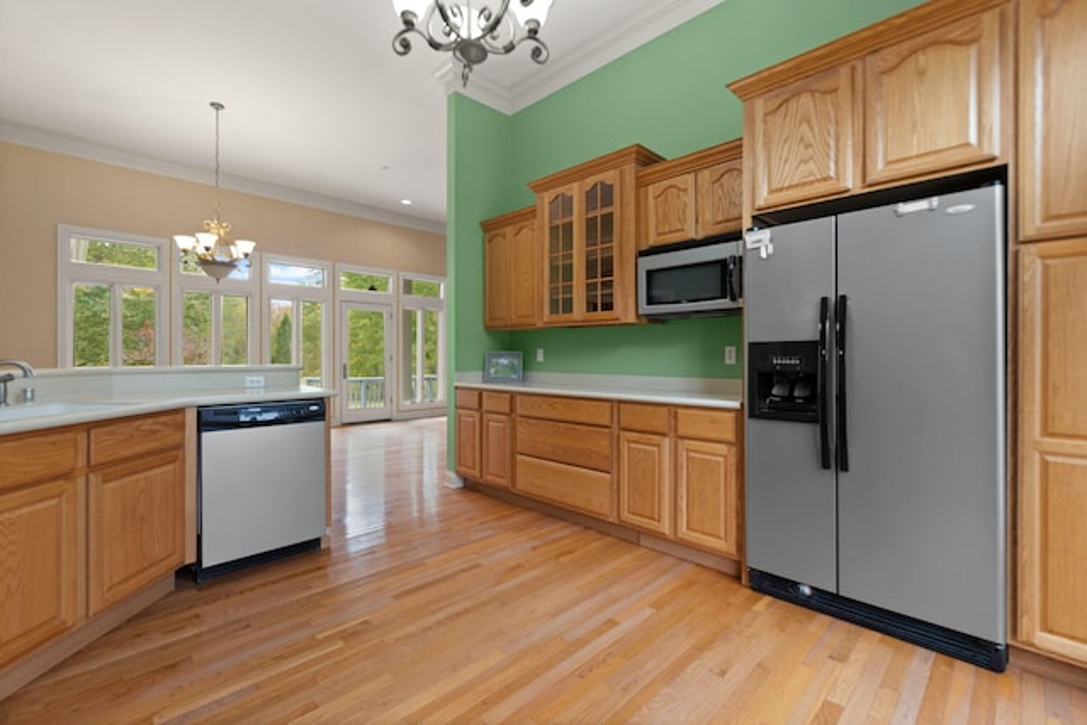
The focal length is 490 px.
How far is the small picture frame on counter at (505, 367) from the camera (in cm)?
440.6
